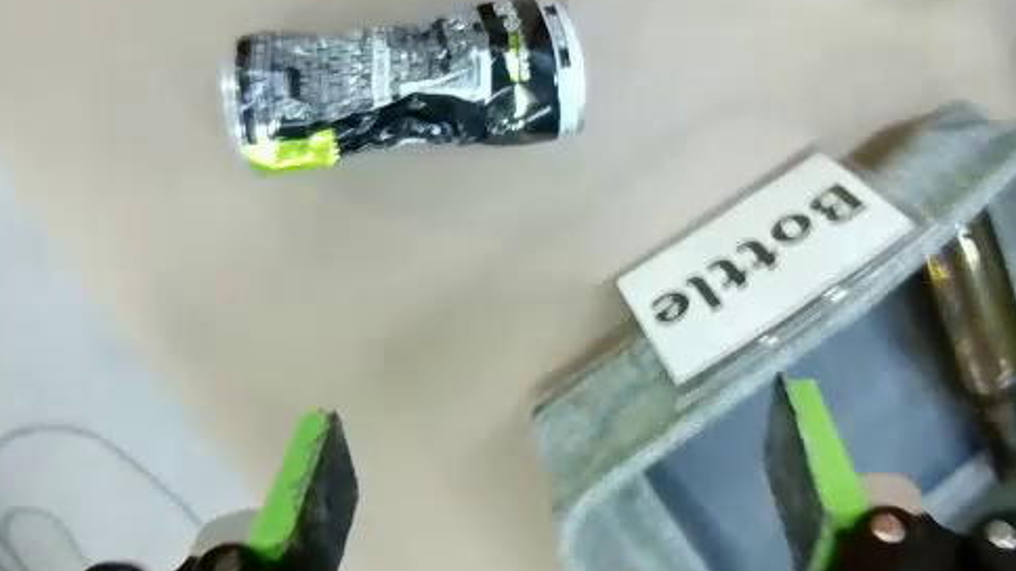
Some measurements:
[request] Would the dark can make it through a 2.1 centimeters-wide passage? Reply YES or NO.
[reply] NO.
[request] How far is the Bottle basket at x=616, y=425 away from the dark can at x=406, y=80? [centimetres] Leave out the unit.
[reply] 15.1
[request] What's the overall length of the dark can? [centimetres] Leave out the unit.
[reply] 13.1
